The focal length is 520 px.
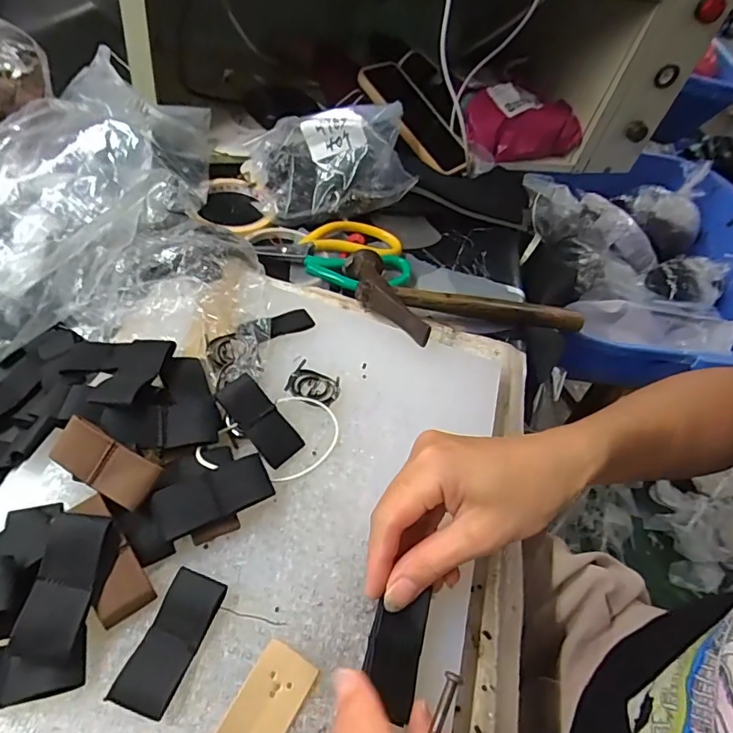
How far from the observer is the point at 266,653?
0.818 feet

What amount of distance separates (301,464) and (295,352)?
8.9 centimetres

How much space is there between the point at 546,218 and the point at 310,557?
81.2cm

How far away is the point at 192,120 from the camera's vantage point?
54.3 cm

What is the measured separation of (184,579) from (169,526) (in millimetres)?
27

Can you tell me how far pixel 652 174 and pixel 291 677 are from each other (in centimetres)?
109.4

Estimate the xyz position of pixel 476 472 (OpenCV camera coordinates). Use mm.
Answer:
(53, 51, 249)

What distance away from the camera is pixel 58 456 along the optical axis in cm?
27.1

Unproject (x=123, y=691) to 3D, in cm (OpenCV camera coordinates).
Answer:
(-10.7, 14.3, 22.7)

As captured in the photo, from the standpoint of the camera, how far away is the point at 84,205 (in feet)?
1.317

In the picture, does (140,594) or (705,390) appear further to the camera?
(705,390)

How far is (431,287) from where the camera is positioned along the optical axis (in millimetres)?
539

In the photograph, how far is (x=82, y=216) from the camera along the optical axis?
401 millimetres

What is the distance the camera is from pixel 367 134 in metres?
0.513

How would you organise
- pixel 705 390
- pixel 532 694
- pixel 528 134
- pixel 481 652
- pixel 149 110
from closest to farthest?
pixel 481 652, pixel 705 390, pixel 532 694, pixel 149 110, pixel 528 134

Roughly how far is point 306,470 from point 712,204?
104.7 cm

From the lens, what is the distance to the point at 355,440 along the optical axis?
337 millimetres

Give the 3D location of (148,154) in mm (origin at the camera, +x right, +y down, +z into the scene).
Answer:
(-201, -195, 476)

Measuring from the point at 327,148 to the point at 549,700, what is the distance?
0.517m

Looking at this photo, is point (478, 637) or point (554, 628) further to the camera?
point (554, 628)

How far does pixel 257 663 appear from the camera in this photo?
24.6cm

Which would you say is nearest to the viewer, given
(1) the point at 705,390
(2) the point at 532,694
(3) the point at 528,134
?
(1) the point at 705,390

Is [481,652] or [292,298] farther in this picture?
[292,298]
